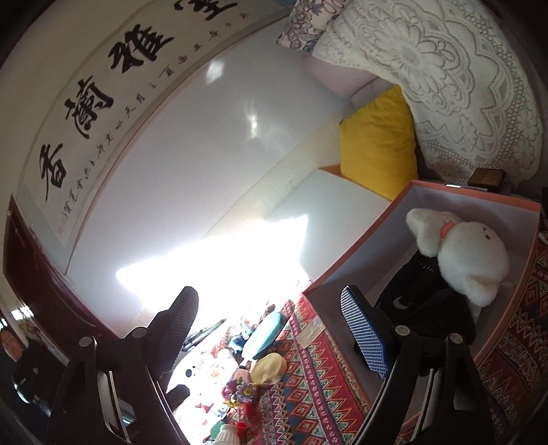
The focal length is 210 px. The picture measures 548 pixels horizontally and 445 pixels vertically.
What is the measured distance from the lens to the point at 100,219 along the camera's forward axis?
29.28 inches

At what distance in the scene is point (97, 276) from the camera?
0.801m

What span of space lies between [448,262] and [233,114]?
82.1cm

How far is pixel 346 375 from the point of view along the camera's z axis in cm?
30.3

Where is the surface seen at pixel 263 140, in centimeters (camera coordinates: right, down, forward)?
(-2.2, -35.8, 76.9)

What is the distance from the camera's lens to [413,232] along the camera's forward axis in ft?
0.983

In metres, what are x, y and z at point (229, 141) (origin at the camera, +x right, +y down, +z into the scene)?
(-0.152, -0.354, 0.753)

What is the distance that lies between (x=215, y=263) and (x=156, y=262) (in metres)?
0.277

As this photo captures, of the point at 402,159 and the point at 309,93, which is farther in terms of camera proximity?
the point at 309,93

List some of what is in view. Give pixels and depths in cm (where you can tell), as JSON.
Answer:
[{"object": "white fluffy toy", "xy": [469, 253]}, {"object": "orange box", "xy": [346, 270], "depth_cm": 39.1}, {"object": "black cloth", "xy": [421, 301], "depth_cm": 24.3}]

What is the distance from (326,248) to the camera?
22.10 inches

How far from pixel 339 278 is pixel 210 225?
0.586 metres

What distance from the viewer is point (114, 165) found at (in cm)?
70.0

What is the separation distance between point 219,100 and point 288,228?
57.5 centimetres

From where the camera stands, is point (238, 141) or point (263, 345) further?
point (238, 141)

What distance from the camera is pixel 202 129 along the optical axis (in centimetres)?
72.6

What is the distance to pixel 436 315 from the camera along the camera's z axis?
205 mm

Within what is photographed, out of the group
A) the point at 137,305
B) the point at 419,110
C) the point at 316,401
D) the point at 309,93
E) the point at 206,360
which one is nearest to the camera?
the point at 316,401
